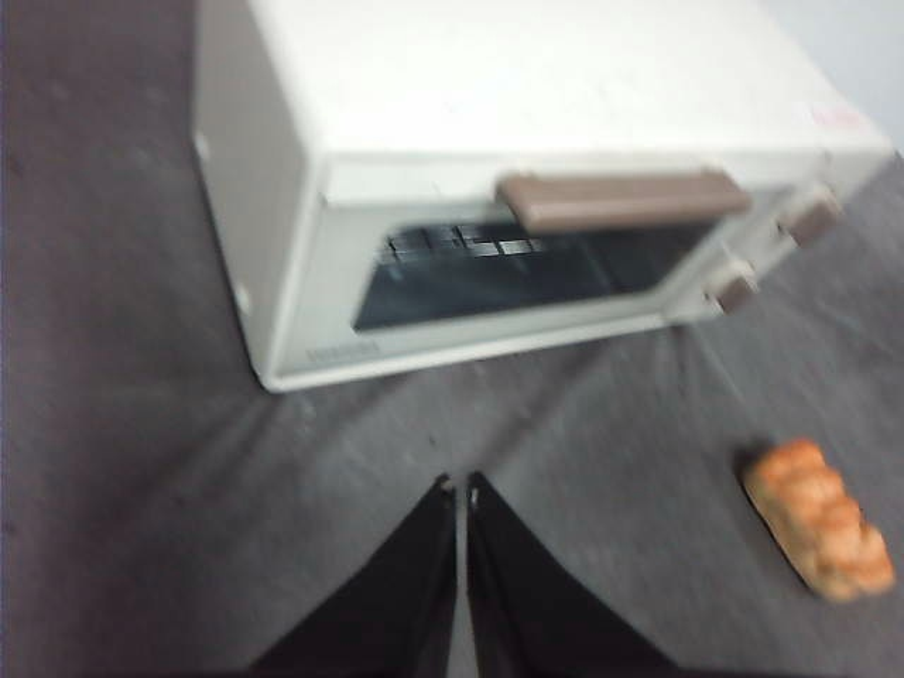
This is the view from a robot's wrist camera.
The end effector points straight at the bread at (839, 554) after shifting 9.2 inches to the right and 7.6 inches down.
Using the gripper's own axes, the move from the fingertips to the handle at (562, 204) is 1.6 inches to the right, 1.2 inches up and 6.0 inches forward.
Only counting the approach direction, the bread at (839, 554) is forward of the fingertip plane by 8.4 inches.
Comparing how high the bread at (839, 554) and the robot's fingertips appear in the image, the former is lower.
